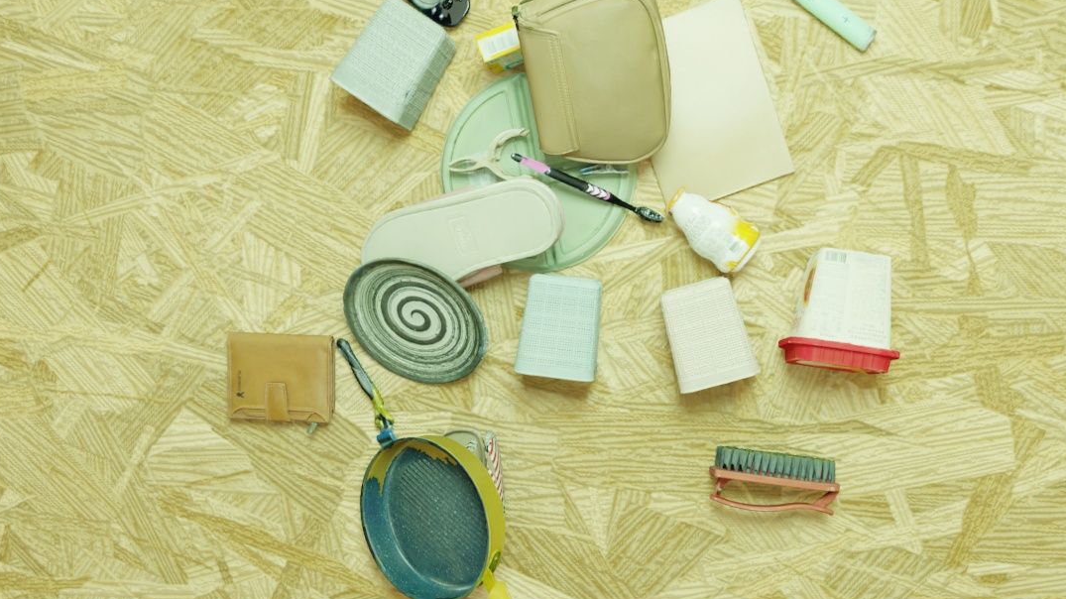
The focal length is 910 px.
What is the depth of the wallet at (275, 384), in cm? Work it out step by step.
Edges: (228, 378), (335, 378)
Physical size: about 12.9 cm
Apparent size = 335 - 228 = 107 px
Distance = focal length * physical size / apparent size = 910 * 12.9 / 107 = 109.7 cm
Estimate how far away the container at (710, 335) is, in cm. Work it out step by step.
Edges: (691, 283), (721, 385)
Physical size: about 11.8 cm
Apparent size = sqrt((721 - 691)^2 + (385 - 283)^2) = 106 px
Distance = focal length * physical size / apparent size = 910 * 11.8 / 106 = 101.3 cm
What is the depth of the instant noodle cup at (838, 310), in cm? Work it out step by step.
Edges: (838, 249), (838, 370)
Physical size: about 13.2 cm
Apparent size = 370 - 249 = 121 px
Distance = focal length * physical size / apparent size = 910 * 13.2 / 121 = 99.3 cm
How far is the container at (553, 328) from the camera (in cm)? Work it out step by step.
Edges: (564, 275), (551, 378)
Physical size: about 11.8 cm
Apparent size = sqrt((564 - 551)^2 + (378 - 275)^2) = 104 px
Distance = focal length * physical size / apparent size = 910 * 11.8 / 104 = 103.2 cm
